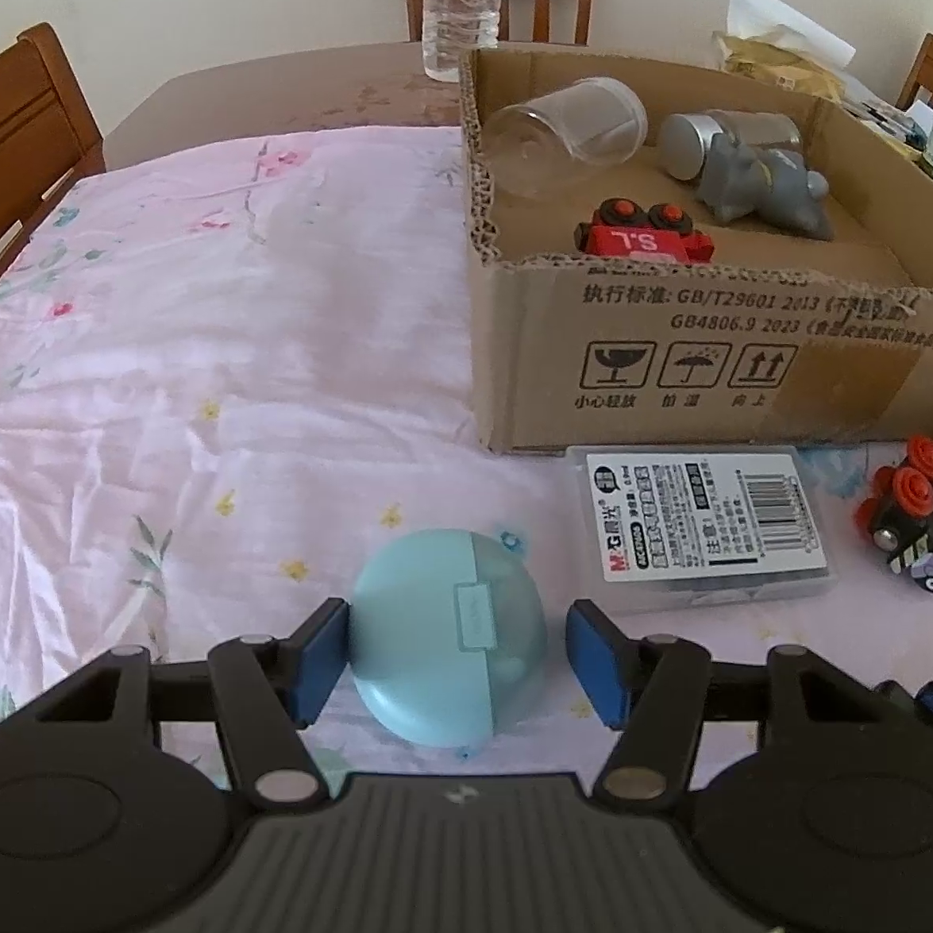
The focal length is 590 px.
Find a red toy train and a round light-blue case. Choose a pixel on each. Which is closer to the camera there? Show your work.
Red toy train: at (641, 233), depth ≈ 19.9 cm
Round light-blue case: at (448, 638), depth ≈ 13.1 cm
Depths: 13.1 < 19.9
Answer: round light-blue case
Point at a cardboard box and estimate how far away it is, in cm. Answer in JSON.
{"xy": [730, 352], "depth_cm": 15.6}
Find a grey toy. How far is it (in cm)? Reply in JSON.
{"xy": [757, 184], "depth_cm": 24.2}
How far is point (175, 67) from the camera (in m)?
0.957
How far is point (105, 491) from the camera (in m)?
0.181
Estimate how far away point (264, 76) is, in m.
0.463
